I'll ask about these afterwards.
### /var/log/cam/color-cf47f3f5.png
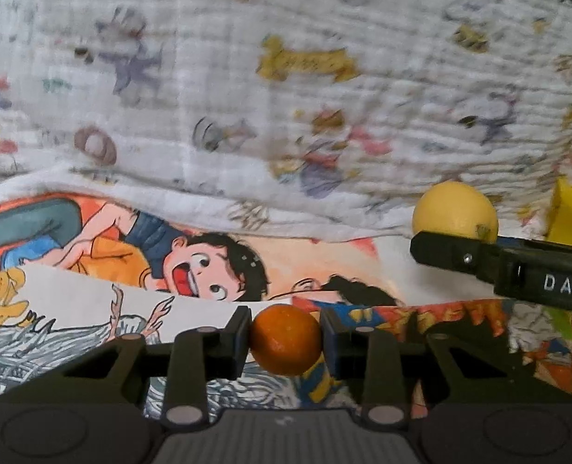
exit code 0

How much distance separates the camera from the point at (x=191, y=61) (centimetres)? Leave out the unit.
20
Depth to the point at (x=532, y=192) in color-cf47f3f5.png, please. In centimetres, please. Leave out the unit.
34
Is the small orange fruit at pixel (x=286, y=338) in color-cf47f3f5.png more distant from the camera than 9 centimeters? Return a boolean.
true
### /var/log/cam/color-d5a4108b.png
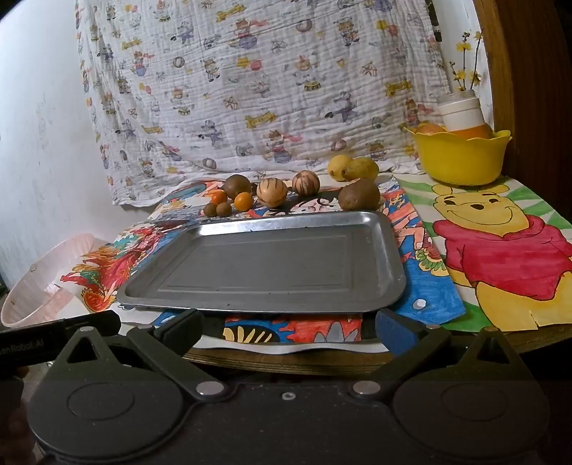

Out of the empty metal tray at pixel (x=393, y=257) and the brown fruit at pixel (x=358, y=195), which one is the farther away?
brown fruit
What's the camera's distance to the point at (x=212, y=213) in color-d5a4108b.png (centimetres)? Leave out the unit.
48
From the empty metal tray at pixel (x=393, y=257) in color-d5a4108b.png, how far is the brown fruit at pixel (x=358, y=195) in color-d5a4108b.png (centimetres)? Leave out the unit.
15
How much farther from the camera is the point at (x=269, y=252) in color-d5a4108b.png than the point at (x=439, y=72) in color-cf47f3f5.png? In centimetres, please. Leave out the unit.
9
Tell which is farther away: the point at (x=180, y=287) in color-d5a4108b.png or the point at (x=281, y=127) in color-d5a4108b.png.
point at (x=281, y=127) in color-d5a4108b.png
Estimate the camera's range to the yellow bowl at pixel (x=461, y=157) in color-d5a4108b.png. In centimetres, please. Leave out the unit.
36
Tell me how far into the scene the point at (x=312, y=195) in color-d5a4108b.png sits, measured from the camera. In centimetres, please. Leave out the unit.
48
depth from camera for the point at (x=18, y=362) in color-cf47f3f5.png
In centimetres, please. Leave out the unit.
15
